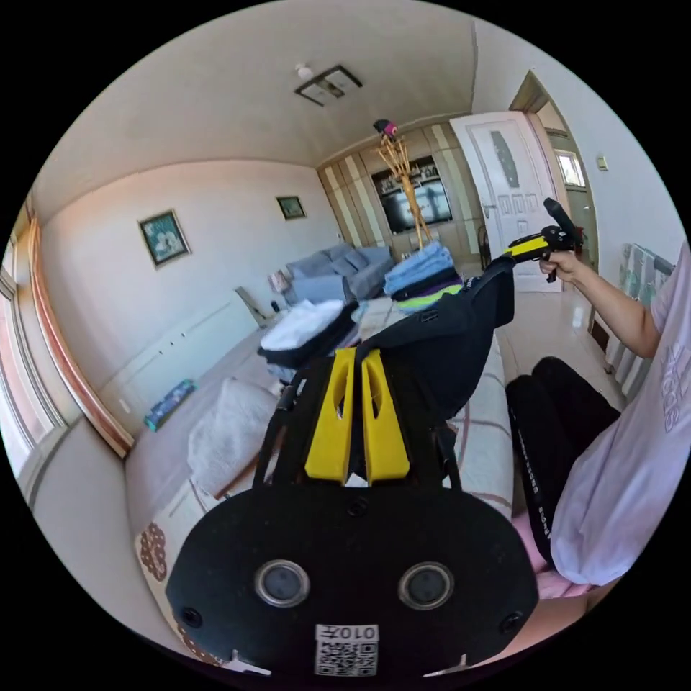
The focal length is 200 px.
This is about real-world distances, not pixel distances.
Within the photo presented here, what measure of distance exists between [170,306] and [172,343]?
0.443 m

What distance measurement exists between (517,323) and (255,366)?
9.123 feet

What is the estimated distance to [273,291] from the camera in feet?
9.896

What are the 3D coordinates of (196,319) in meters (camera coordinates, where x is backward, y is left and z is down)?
(-2.096, 1.904, -0.415)

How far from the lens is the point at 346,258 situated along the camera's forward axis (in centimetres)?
394.7

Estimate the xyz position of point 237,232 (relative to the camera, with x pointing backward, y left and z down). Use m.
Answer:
(-2.455, 1.666, -1.801)

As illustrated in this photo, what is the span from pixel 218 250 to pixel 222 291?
60.6 cm

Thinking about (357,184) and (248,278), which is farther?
(357,184)

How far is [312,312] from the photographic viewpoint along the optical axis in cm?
95.5

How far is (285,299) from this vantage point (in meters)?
3.095

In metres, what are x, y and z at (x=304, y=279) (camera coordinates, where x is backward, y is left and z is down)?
(-2.936, 0.674, -1.109)

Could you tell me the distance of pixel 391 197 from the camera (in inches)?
145.22

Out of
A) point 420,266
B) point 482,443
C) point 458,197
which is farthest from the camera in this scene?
point 458,197

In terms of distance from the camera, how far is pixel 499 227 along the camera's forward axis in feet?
6.554

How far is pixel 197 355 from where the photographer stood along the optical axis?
2.102 meters

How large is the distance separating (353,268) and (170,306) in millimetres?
3287

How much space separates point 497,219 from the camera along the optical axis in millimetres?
1950

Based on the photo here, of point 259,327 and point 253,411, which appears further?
point 259,327

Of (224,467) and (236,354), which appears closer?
(224,467)

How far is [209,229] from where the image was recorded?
2103 millimetres

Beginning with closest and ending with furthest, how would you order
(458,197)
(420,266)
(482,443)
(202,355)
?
1. (482,443)
2. (420,266)
3. (202,355)
4. (458,197)

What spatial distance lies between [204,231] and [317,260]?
6.440 feet

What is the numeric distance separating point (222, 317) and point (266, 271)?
41.42 inches
